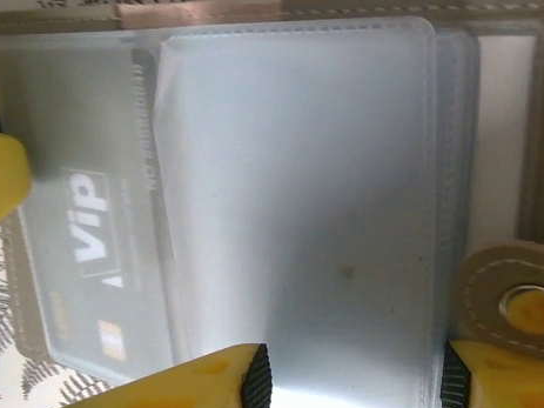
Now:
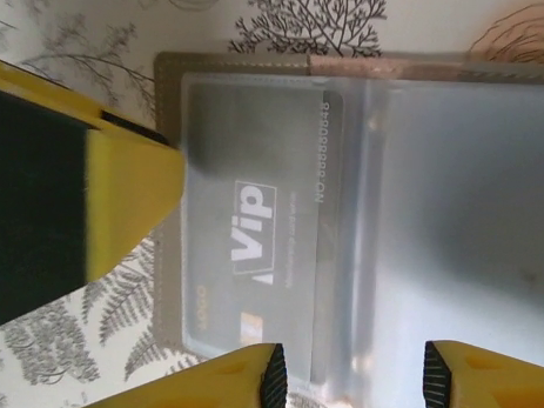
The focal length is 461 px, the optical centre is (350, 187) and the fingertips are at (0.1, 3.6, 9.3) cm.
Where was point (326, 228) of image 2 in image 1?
[162, 221]
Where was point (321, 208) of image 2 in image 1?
[154, 197]
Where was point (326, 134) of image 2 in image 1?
[144, 105]
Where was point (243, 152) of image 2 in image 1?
[64, 132]
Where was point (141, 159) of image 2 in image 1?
out of view
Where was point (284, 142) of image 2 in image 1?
[103, 118]
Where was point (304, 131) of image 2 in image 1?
[121, 102]
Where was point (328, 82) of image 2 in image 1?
[135, 38]
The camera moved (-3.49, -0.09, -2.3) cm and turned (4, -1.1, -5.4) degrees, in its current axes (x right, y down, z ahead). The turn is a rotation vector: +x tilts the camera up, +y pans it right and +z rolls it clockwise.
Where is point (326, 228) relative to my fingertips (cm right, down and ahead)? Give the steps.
Match in image 1: (162, 221)
Lens distortion: small
With the camera's turn undone = (162, 221) rotated by (-4, 1.1, 5.4) degrees = (167, 236)
Shift in x = 167 − 326 = -159 px
Pixels from centre = 167 − 350 = -183 px
Depth = (focal length × move right − pixels from centre × move ahead) / shift = (461 × (-3.49) − (-183) × (-2.3)) / (-159) = (-1608.89 − 420.9) / (-159) = -2029.79 / (-159) = 12.8 cm
Right of the camera = (x − centre x) × depth / focal length = (326 − 350) × 12.8 / 461 = -0.7 cm
Down from the camera = (y − centre y) × depth / focal length = (228 − 187) × 12.8 / 461 = 1.1 cm
From the fingertips = (right, down, depth) − fingertips = (-0.7, 1.1, 12.8) − (0.1, 3.6, 9.3) = (-0.8, -2.5, 3.5) cm
Between the fingers? no
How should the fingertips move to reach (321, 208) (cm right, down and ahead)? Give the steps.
Match in image 1: (154, 197)
Lens distortion: small
With the camera's turn undone = (154, 197) rotated by (-4, 1.1, 5.4) degrees = (162, 211)
Shift in x = 162 − 321 = -159 px
Pixels from centre = 162 − 350 = -188 px
Depth = (focal length × move right − pixels from centre × move ahead) / shift = (461 × (-3.49) − (-188) × (-2.3)) / (-159) = (-1608.89 − 432.4) / (-159) = -2041.29 / (-159) = 12.8 cm
Right of the camera = (x − centre x) × depth / focal length = (321 − 350) × 12.8 / 461 = -0.8 cm
Down from the camera = (y − centre y) × depth / focal length = (208 − 187) × 12.8 / 461 = 0.6 cm
From the fingertips = (right, down, depth) − fingertips = (-0.8, 0.6, 12.8) − (0.1, 3.6, 9.3) = (-0.9, -3.0, 3.5) cm
Between the fingers? no
